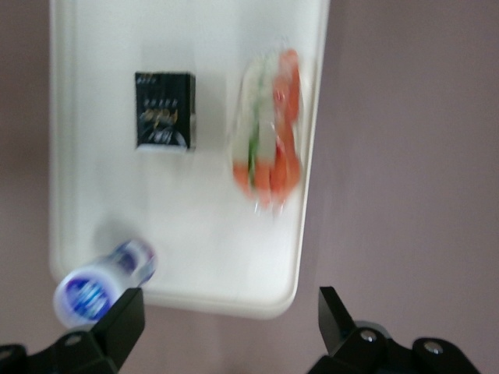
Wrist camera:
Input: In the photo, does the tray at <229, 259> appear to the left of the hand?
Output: yes
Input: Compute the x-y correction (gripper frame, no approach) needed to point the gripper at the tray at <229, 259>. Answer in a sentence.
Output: To line the gripper up with the tray at <229, 259> in its own frame, it should move 1.6 cm to the left and 4.4 cm down.
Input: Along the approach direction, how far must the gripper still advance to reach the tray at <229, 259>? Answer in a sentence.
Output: The remaining forward travel before the fingers are even with the tray at <229, 259> is 16.2 cm.
